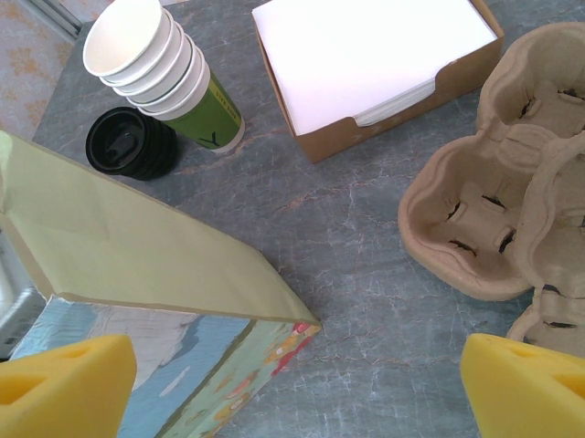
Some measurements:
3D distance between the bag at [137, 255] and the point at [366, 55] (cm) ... 30.5
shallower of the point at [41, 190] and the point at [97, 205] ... point at [41, 190]
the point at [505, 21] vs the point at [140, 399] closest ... point at [140, 399]
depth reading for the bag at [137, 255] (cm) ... 16.4
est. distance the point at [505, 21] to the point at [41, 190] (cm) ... 43.8
